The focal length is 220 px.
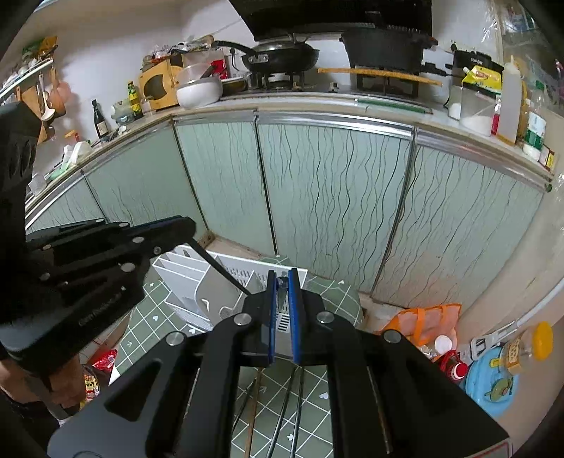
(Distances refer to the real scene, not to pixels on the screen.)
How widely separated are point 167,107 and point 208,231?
78.9 centimetres

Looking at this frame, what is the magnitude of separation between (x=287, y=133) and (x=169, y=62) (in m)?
0.859

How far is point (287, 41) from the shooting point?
0.591 m

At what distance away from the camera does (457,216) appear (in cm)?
42.7

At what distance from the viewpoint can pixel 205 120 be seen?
2.302 ft

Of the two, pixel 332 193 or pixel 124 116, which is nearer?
pixel 332 193

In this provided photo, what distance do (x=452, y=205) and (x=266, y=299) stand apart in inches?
21.97

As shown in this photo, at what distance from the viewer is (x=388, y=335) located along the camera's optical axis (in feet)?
0.215

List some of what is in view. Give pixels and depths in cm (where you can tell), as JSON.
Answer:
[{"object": "blue plastic toy", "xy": [494, 381]}, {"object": "organizer", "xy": [197, 268], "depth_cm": 30.7}, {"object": "black chopstick", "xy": [219, 270]}]

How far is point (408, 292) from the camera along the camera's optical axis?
671 millimetres

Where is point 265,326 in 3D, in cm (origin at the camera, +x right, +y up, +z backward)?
(-0.6, -4.0, -7.9)

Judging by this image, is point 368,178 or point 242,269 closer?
point 242,269

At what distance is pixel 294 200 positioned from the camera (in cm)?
73.0

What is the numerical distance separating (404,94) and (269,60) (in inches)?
19.76

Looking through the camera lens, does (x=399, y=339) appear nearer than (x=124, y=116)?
Yes

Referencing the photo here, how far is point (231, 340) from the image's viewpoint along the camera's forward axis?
0.219 ft

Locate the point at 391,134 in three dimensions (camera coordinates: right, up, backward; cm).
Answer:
(26.2, 21.5, -42.8)

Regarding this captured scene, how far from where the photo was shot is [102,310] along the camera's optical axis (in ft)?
0.197
